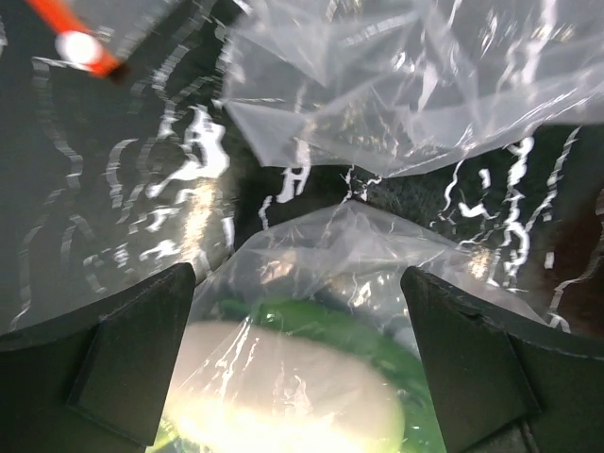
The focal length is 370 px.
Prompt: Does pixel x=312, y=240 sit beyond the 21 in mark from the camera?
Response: no

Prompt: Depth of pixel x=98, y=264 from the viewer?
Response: Depth: 8.5 in.

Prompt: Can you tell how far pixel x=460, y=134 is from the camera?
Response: Close to 8.3 in.

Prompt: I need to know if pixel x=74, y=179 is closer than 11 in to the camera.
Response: yes

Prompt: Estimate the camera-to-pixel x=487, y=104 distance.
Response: Roughly 8.2 in from the viewpoint.

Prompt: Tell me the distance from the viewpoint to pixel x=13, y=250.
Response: Roughly 8.3 in.

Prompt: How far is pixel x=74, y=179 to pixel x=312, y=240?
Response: They're about 5.5 in apart.

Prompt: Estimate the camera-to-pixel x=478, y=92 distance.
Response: It's 8.1 in away.

